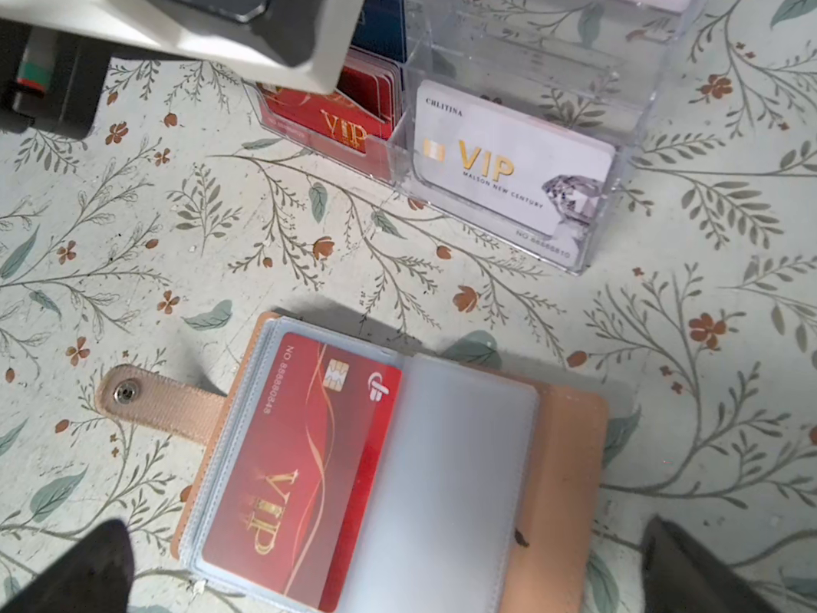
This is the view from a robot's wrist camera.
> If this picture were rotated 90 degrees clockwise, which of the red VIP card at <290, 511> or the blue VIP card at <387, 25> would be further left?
the red VIP card
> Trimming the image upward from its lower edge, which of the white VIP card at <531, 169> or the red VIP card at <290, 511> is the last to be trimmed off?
the white VIP card
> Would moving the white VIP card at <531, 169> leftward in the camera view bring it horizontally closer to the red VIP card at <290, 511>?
yes
